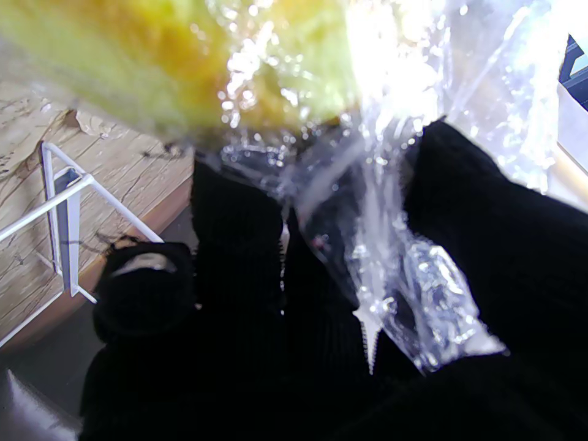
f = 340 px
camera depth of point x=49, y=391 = 40.3 cm
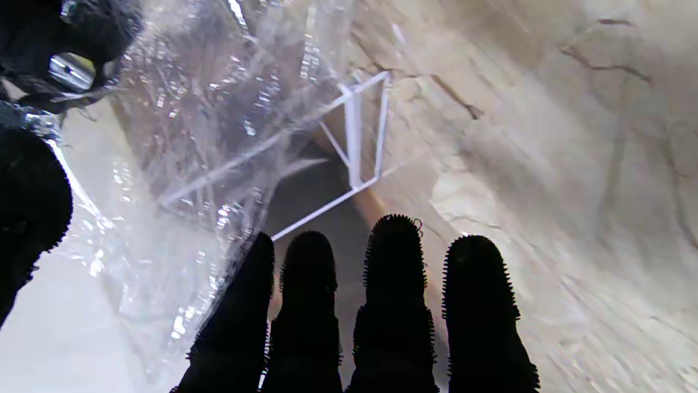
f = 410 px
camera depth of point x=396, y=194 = 46.7 cm
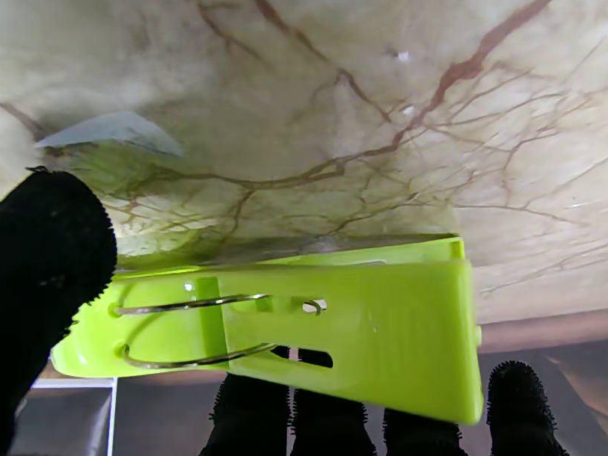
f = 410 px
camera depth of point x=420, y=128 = 8.5 cm
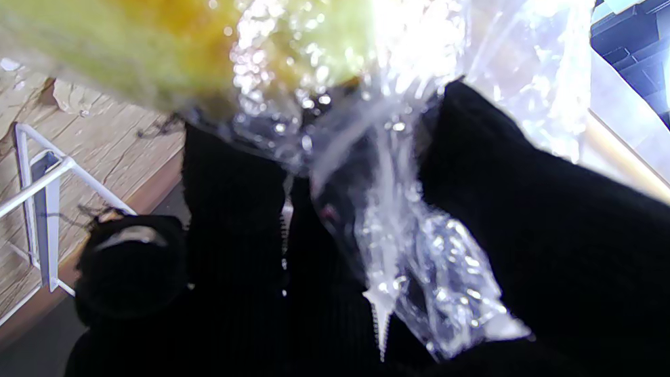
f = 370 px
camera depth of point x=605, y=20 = 368.4 cm
